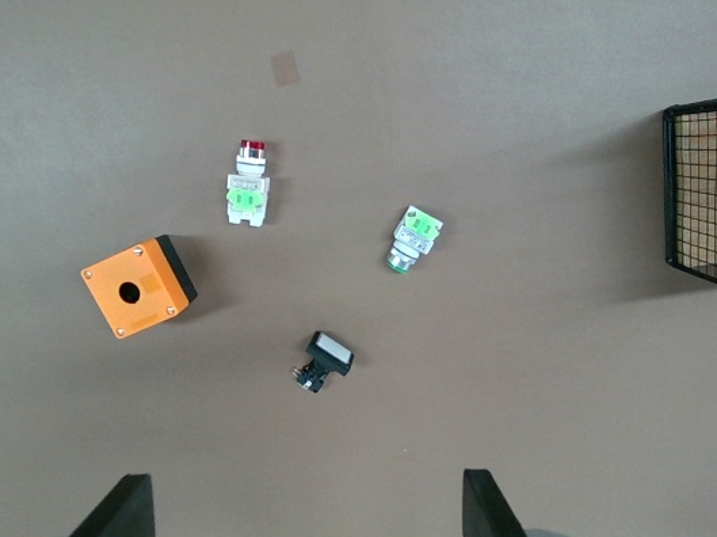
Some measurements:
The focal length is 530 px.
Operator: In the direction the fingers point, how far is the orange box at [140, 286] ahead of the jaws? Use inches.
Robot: approximately 13.6 in
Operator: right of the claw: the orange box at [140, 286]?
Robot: no
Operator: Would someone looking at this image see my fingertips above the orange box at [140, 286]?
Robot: no
